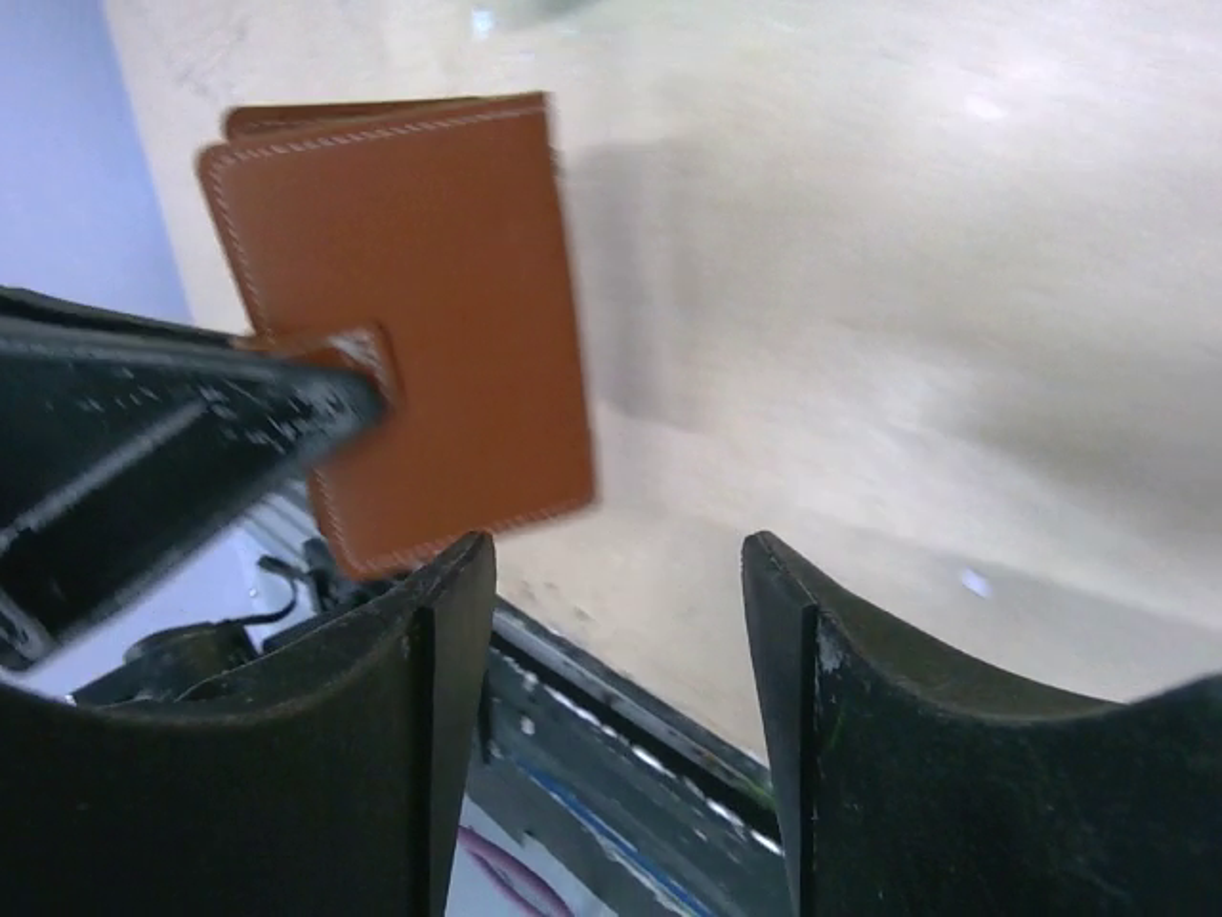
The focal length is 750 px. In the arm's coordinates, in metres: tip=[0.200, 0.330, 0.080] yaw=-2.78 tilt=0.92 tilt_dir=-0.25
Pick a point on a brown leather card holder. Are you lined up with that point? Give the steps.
Brown leather card holder: pixel (392, 230)
Spot straight below the gripper: (815, 455)
Gap right in the picture: about -0.064 m
Gap up in the picture: about 0.056 m
Picture right, in the arm's axes = (cos(yaw), sin(yaw)) = (cos(-2.78), sin(-2.78)) = (-0.935, -0.354)
Picture up, in the arm's axes = (-sin(yaw), cos(yaw)) = (0.354, -0.935)
Move = gap right * picture right + gap up * picture up = -0.064 * (-0.935, -0.354) + 0.056 * (0.354, -0.935) = (0.080, -0.030) m
Goal = tip + move = (0.200, 0.330) + (0.080, -0.030) = (0.280, 0.300) m
Distance to move = sqrt(0.080^2 + (-0.030)^2) = 0.085 m
Lined up (within 0.02 m)? 0.085 >= 0.02, so no
